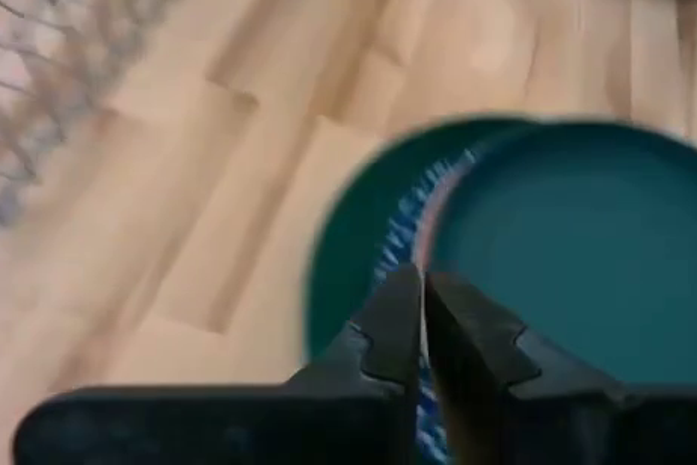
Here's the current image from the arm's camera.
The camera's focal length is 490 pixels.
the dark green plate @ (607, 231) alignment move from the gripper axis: 112 mm right, then 51 mm down.
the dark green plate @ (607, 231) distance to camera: 261 mm.
